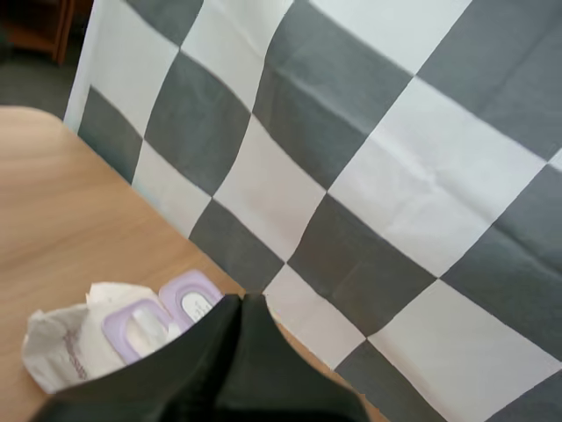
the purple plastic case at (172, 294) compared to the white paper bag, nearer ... The white paper bag.
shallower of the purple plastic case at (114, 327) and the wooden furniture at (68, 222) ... The purple plastic case.
